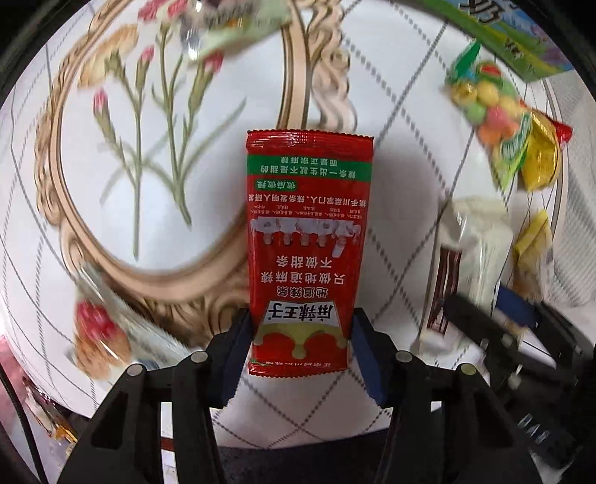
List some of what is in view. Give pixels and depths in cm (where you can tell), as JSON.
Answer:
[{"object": "cream-white packet", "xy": [473, 253]}, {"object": "red snack packet", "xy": [307, 223], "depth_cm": 9.0}, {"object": "white patterned table", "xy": [402, 130], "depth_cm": 9.2}]

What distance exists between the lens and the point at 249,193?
86 millimetres

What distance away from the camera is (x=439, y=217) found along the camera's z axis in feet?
0.347

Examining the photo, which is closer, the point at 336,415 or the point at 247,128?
the point at 247,128

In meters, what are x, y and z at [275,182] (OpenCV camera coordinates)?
(-0.010, -0.028, 0.085)

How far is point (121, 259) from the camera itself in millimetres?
89

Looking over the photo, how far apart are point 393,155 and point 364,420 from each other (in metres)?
0.187

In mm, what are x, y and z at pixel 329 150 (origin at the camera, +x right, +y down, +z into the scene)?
(11, -40, 81)

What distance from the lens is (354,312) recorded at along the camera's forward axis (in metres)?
0.105

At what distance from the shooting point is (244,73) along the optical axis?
7.8cm

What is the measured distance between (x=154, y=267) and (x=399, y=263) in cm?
12.3

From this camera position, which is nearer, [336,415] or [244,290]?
[244,290]

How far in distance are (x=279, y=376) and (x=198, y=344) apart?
0.048 metres

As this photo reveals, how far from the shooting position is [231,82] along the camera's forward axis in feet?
0.256

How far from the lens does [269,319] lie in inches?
4.01

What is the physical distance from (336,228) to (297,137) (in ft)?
0.128

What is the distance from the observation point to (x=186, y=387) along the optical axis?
0.184 ft

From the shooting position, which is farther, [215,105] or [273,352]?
[273,352]
